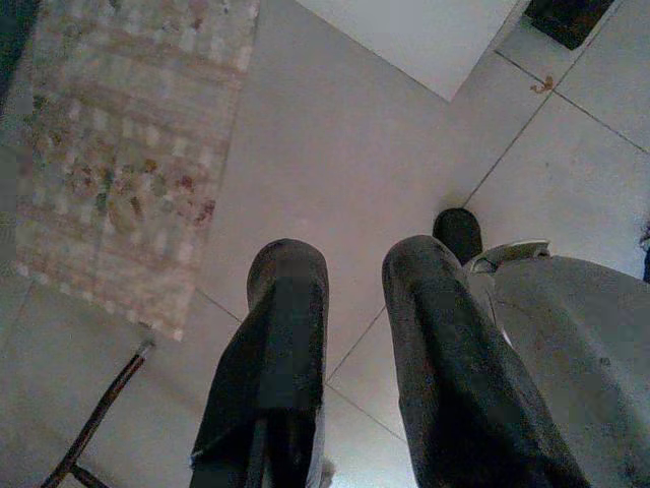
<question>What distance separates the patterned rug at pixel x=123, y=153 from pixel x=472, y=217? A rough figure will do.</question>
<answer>I'd say 60cm.</answer>
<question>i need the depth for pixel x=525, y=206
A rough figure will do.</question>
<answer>I'd estimate 60cm.</answer>
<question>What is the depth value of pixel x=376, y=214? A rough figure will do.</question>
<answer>Pixel x=376, y=214 sits about 65cm away.</answer>
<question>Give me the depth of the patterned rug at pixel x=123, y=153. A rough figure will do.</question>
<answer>Approximately 73cm.</answer>
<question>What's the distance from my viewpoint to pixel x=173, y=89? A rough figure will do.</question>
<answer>It's roughly 69cm from the lens.</answer>
